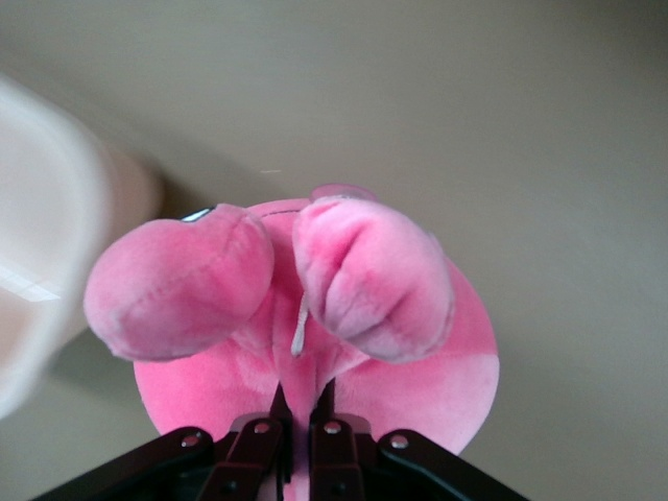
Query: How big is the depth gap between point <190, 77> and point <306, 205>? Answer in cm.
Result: ~17.3 centimetres
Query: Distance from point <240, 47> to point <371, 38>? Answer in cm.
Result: ~11.7 centimetres
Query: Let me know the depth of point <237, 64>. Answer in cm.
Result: ~36.3 centimetres
